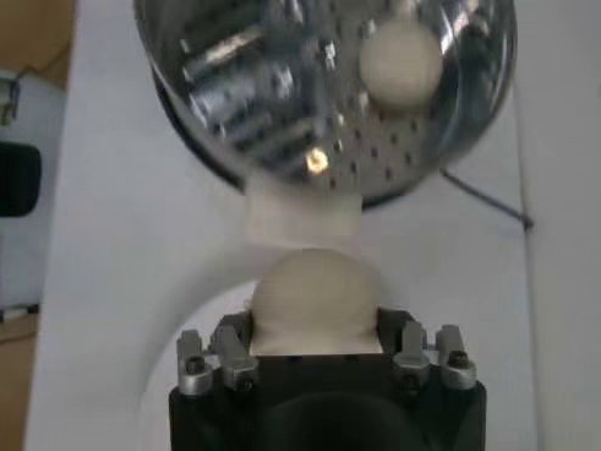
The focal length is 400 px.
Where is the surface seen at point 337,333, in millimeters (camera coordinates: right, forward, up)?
(19, 209, -56)

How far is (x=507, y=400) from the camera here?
498 millimetres

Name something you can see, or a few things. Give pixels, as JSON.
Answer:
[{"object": "bun", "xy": [315, 294]}]

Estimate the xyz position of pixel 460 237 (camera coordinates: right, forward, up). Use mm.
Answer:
(211, 528, -15)

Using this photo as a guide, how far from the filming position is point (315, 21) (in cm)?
37.8

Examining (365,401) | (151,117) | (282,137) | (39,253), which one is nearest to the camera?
(365,401)

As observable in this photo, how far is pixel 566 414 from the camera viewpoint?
47.9cm

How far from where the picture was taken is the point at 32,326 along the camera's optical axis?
42.52 inches

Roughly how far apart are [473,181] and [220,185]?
33.6 centimetres

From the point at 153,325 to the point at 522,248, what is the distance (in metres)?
0.478

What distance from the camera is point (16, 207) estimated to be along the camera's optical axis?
2.952ft

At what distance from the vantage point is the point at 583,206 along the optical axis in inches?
18.73

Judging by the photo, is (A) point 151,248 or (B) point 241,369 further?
(A) point 151,248

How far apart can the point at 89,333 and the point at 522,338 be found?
524 mm

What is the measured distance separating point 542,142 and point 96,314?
1.980 ft

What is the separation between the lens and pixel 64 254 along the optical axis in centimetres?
44.8

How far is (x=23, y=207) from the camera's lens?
90.8cm

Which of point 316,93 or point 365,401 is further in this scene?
point 316,93
